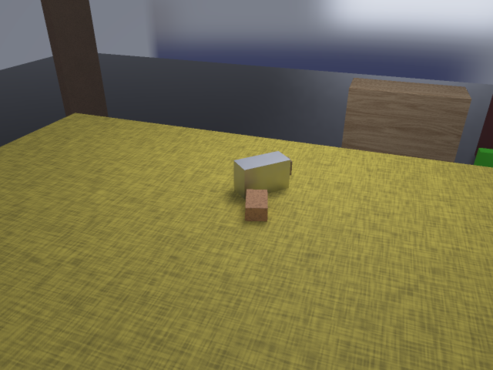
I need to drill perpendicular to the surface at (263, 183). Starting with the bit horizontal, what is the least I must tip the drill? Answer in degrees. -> 0
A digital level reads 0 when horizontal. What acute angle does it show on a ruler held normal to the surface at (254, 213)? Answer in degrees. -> 0
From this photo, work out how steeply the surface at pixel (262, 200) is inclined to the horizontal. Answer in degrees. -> 0
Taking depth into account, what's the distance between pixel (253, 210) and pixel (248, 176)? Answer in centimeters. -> 11.4
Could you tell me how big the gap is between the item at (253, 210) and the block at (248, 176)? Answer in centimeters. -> 1.4
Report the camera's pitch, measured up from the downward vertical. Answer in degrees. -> 61
